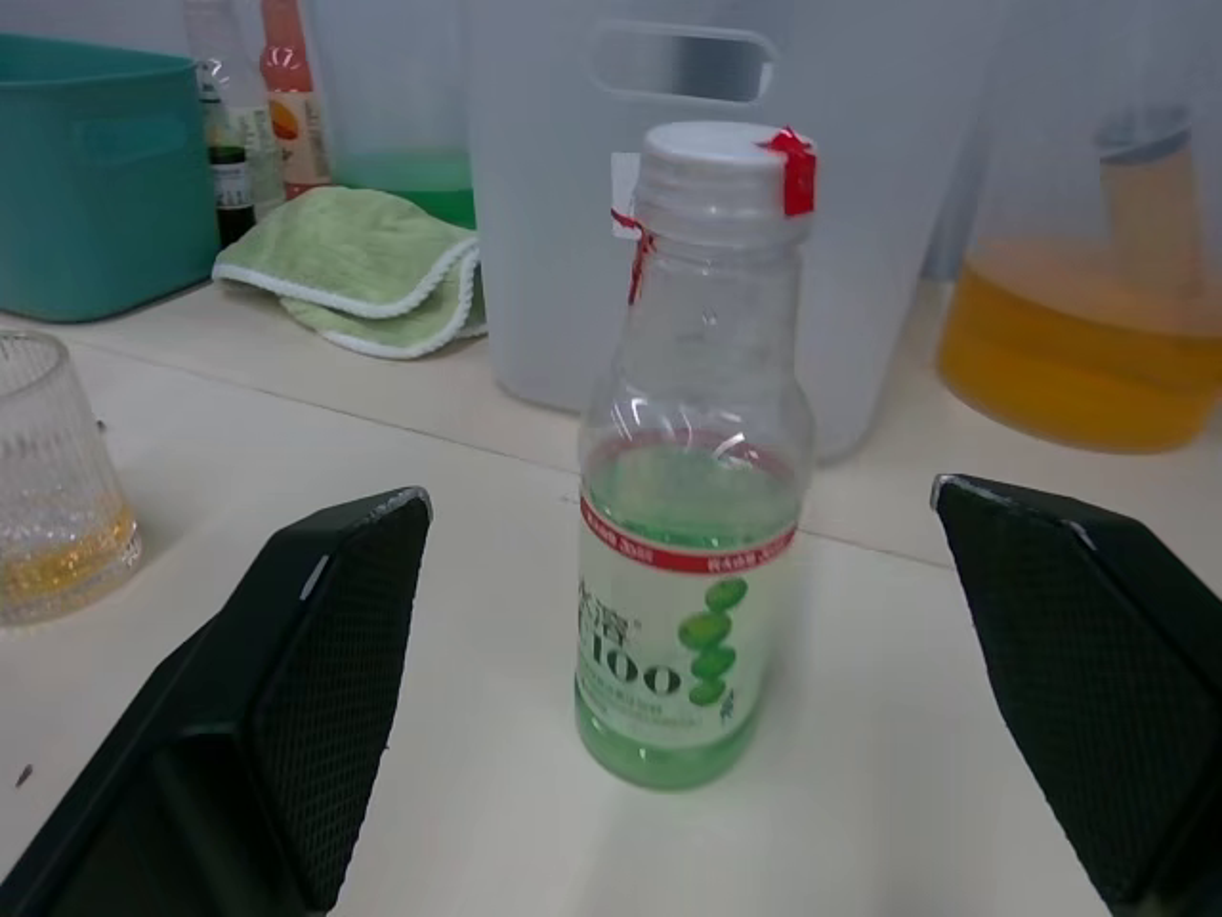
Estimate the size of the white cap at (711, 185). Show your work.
Real size ~ 3.1 cm
Edges: (638, 185), (783, 185)
Size in pixels = 783 - 638 = 145 px
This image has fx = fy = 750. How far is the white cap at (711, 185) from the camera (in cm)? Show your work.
Depth = focal length * real size / size in pixels = 750 * 3.1 / 145 = 16.0 cm
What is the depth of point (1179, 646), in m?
0.061
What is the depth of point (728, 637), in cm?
20.3
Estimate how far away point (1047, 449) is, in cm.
44.0
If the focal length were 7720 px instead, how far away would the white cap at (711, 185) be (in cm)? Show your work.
Depth = focal length * real size / size in pixels = 7720 * 3.1 / 145 = 165.0 cm
